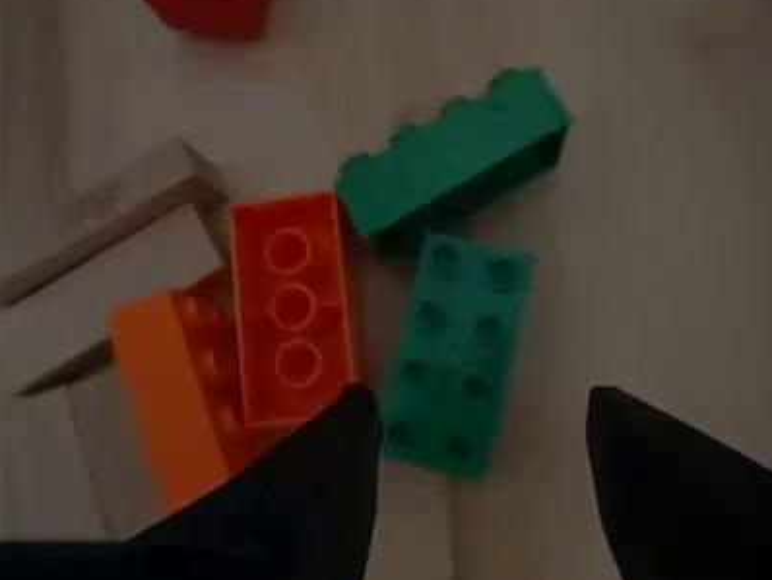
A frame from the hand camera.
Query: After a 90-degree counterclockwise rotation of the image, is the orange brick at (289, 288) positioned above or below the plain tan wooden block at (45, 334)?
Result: Above.
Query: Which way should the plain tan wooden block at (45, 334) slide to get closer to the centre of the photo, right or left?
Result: Right.
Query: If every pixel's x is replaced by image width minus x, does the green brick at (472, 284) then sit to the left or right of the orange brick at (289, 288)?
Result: Left.
